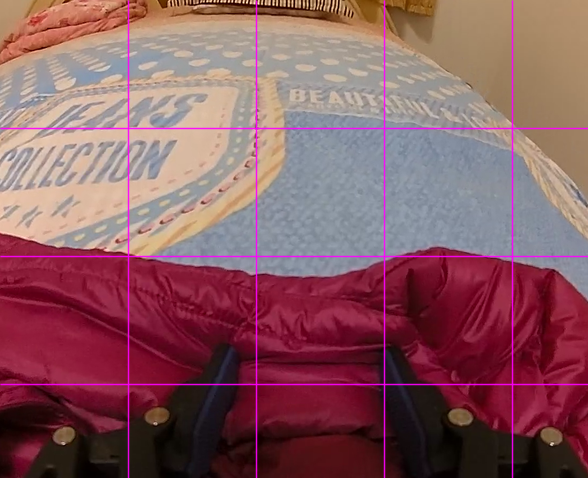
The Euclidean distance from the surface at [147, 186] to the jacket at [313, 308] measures 0.139 m.
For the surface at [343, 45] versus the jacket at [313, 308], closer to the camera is the jacket at [313, 308].
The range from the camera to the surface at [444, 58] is 1.372 m.
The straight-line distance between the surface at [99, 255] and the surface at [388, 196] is 0.165 m.
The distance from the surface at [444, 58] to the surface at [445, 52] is 0.034 m.
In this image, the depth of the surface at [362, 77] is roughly 0.404 m.
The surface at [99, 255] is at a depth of 0.121 m.
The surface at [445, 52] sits 1.349 m from the camera.
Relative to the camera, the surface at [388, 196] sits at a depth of 0.201 m.
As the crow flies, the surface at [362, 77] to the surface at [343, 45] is 0.242 m.
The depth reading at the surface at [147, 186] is 0.192 m.
